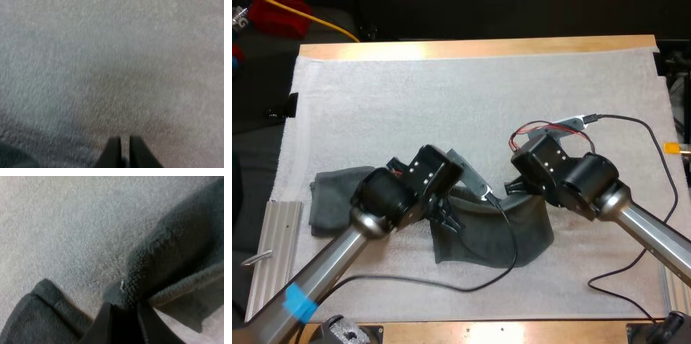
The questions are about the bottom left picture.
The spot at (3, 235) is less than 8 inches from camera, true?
no
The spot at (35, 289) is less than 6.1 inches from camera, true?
no
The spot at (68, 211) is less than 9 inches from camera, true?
no
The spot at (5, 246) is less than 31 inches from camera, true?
yes
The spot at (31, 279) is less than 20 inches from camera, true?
yes
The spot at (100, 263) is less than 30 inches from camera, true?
yes
